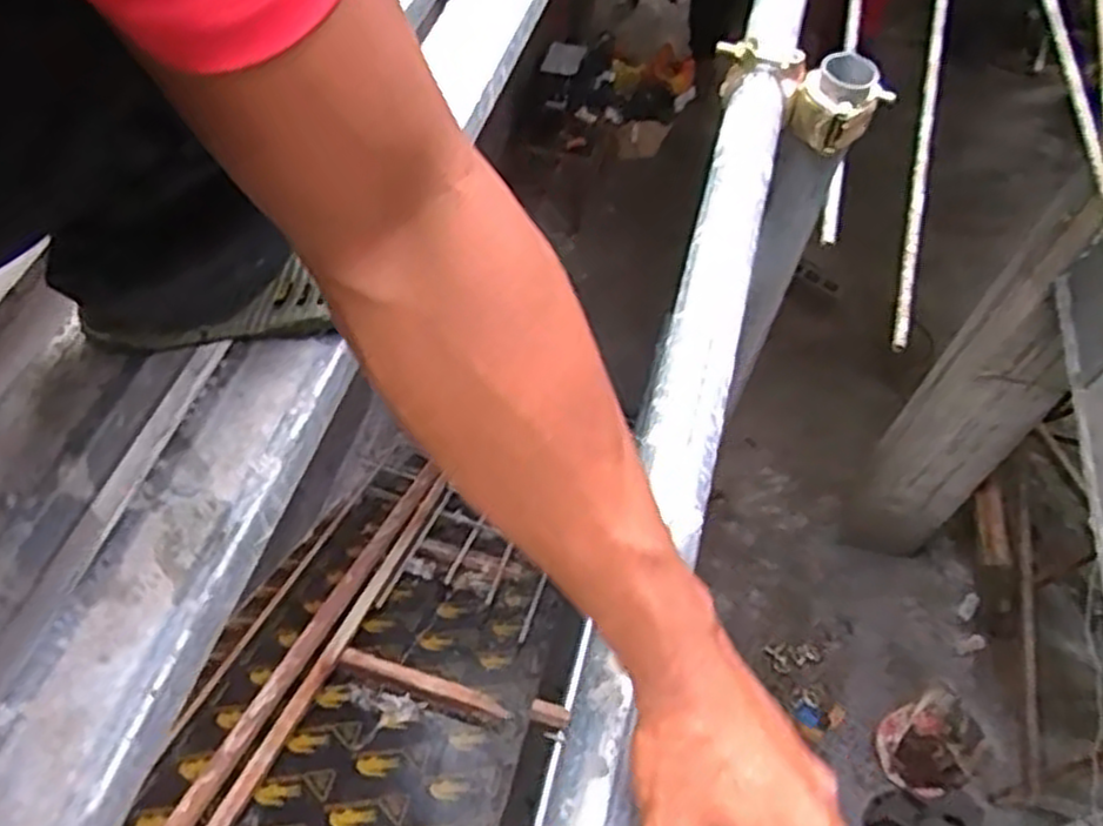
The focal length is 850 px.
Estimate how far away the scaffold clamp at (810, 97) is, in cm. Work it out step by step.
Edge pixels: (721, 83), (895, 100)
Real span ≈ 15.0 cm
Span in pixels = √((895 − 721)² + (100 − 83)²) = 175 px
Distance = focal length × real span / span in pixels = 850 × 15.0 / 175 = 72.9 cm
